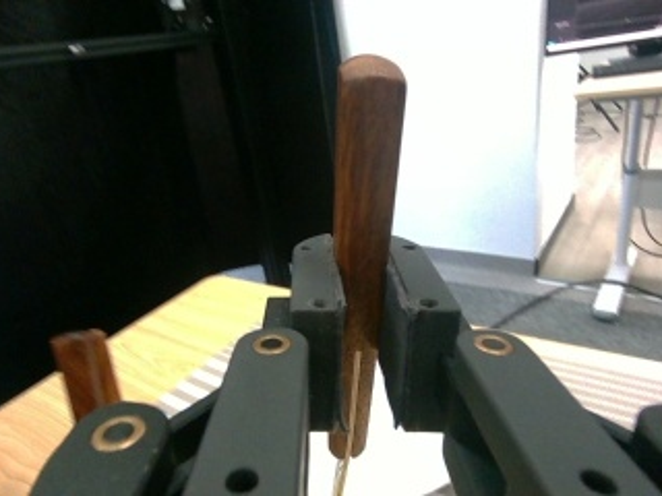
Prompt: Length of the straight line joining the spot at pixel x=600, y=387 and the handle at x=371, y=156?
A: 44 centimeters
B: 68 centimeters
C: 105 centimeters
D: 162 centimeters
Response: A

Prompt: So how far away from us is the handle at x=371, y=156 in this picture?
A: 5 centimeters
B: 8 centimeters
Response: B

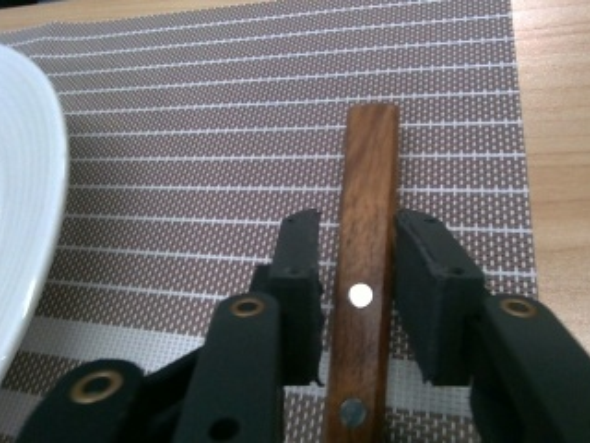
Prompt: Length of the straight line joining the spot at pixel x=489, y=198 and the spot at pixel x=546, y=69?
A: 5 centimeters
B: 2 centimeters
C: 3 centimeters
D: 10 centimeters
Response: A

Prompt: So how far away from us is the striped placemat at x=211, y=139 in this picture?
A: 16 centimeters
B: 8 centimeters
Response: A

